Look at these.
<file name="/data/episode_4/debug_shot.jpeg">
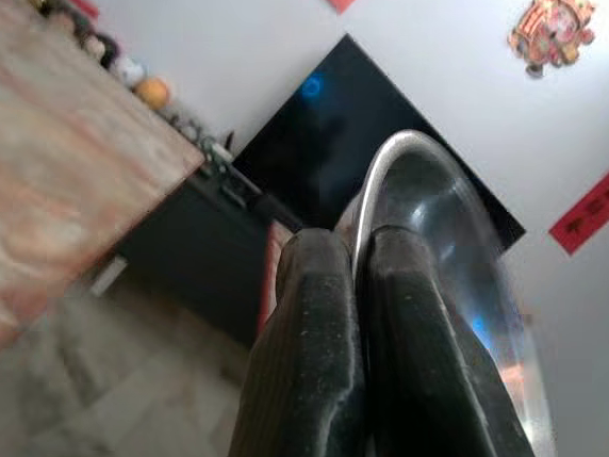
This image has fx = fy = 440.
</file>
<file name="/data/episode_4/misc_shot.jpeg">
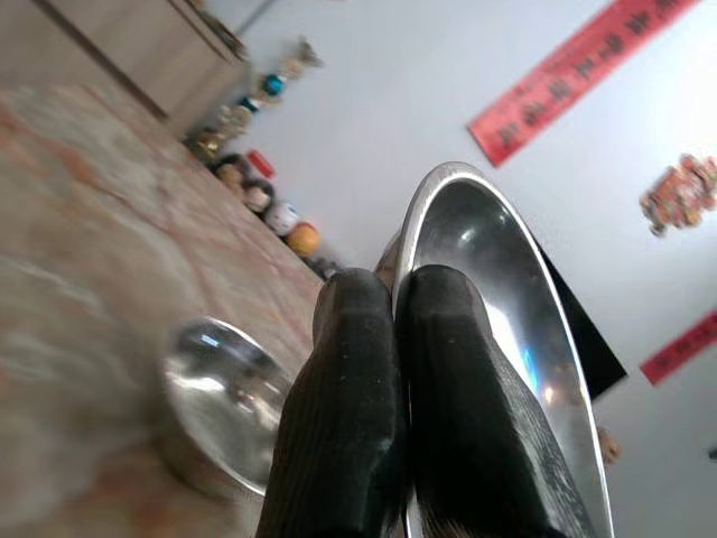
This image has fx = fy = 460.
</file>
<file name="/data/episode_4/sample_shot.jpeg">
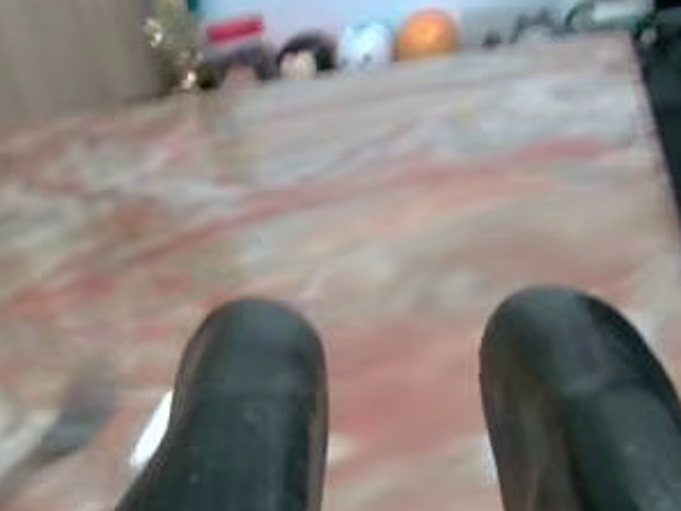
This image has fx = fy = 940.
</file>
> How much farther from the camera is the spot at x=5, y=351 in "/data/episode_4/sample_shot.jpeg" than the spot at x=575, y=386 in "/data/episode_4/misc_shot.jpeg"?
222 mm.
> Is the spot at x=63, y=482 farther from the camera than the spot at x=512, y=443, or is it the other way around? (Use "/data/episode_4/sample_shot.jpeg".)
The spot at x=63, y=482.
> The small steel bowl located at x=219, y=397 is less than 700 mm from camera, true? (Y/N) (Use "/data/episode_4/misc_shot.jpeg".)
Y.
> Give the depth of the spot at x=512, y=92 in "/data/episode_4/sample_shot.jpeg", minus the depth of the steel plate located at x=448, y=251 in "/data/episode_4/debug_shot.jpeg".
535 mm.
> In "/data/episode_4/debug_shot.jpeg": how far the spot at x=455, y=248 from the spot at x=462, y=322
About 149 mm.
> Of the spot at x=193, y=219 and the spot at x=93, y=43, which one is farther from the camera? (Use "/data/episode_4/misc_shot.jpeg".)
The spot at x=93, y=43.
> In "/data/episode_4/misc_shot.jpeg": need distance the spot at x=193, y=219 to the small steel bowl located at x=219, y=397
About 352 mm.
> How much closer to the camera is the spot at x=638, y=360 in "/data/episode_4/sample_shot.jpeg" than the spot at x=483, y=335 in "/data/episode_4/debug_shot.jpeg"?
127 mm.
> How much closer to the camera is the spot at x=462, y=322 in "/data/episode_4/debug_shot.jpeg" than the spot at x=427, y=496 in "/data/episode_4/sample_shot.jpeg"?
213 mm.
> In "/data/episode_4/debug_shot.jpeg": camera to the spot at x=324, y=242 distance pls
About 92 mm.
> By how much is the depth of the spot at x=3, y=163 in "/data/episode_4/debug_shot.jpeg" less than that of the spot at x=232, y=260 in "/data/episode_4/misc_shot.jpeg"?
228 mm.
